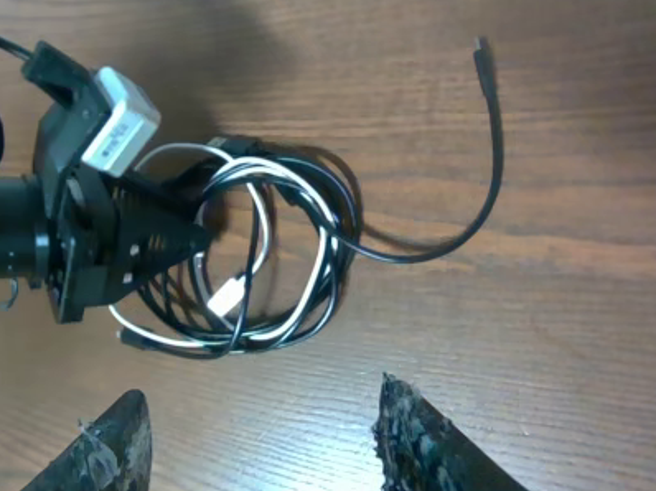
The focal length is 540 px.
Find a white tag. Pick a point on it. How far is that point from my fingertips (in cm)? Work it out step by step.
Where the fingertips would meet: pixel (249, 445), depth ~ 9.5 cm
White tag: pixel (228, 295), depth ~ 35.1 cm
Ahead = object depth - fingertip depth = 35.1 - 9.5 = 25.6 cm
Right of the fingertips ~ -1.4 cm
Down from the fingertips ~ -0.4 cm
Straight-line distance = sqrt(ahead**2 + right**2 + down**2) = sqrt(25.6**2 + (-1.4)**2 + (-0.4)**2) = 25.6 cm
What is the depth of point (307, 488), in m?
0.318
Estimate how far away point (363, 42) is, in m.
0.338
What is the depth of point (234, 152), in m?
0.357
